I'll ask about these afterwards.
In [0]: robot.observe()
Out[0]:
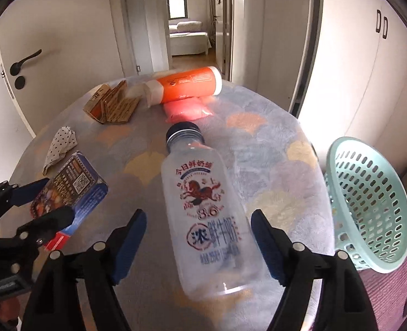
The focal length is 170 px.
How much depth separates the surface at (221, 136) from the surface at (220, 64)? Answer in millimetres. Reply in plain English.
The range offset of the surface at (220, 64) beyond the surface at (221, 136) is 2219 mm.

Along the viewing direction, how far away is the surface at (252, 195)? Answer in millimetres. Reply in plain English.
The camera is separated from the surface at (252, 195) by 158 mm.

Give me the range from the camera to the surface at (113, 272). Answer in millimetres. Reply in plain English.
In camera coordinates, the surface at (113, 272) has a depth of 56 mm.

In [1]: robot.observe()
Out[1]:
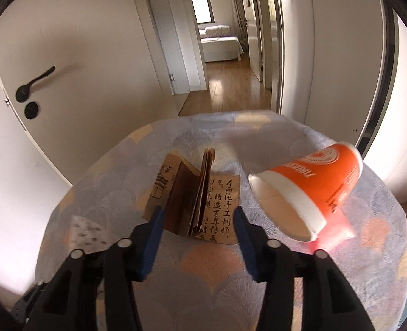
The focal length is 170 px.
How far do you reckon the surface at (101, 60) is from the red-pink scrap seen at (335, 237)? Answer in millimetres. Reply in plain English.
From the surface at (101, 60) to the red-pink scrap seen at (335, 237) it is 836 mm.

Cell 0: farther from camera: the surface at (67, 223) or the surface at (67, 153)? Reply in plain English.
Seen from the camera, of the surface at (67, 223) and the surface at (67, 153) the further one is the surface at (67, 153).

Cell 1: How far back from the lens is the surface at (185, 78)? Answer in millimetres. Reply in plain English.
The range from the camera to the surface at (185, 78) is 2073 mm.

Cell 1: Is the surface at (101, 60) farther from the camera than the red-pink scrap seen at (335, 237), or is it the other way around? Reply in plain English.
In terms of distance to the camera, between the surface at (101, 60) and the red-pink scrap seen at (335, 237) the larger belongs to the surface at (101, 60).

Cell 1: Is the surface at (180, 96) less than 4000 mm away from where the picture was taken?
Yes

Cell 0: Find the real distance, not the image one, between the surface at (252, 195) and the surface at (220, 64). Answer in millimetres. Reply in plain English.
The segment joining the surface at (252, 195) and the surface at (220, 64) has a length of 2836 mm.

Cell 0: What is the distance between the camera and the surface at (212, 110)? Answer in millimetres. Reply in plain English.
In camera coordinates, the surface at (212, 110) has a depth of 244 mm.

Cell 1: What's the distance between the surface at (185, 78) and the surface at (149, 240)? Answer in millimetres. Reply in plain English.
The actual distance between the surface at (185, 78) and the surface at (149, 240) is close to 2347 mm.

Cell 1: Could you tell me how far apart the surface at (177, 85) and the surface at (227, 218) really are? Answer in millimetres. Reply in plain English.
Straight-line distance, the surface at (177, 85) to the surface at (227, 218): 2354 mm.

